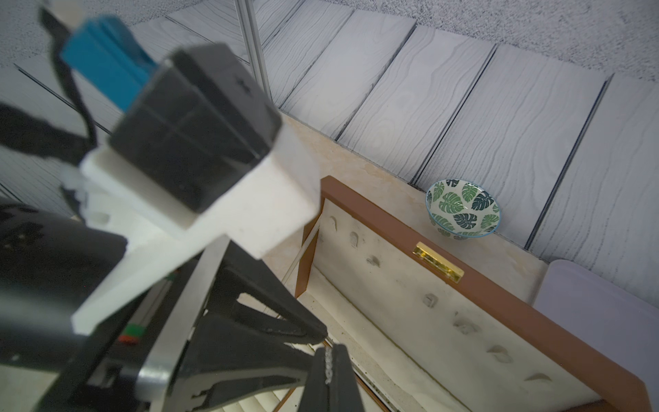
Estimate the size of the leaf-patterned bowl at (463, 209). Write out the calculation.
Real size ≈ 10.2 cm
Edge pixels: (458, 179), (468, 238)
Size in the image = √((468 - 458)² + (238 - 179)²) = 60 px
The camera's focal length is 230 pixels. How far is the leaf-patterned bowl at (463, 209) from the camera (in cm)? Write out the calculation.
Distance from the camera = focal length × real size / size in the image = 230 × 10.2 / 60 = 39.1 cm
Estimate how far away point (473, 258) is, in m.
0.397
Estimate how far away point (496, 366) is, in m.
0.162
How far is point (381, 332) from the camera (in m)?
0.250
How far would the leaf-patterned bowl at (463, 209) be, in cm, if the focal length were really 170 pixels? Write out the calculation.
Distance from the camera = focal length × real size / size in the image = 170 × 10.2 / 60 = 28.9 cm
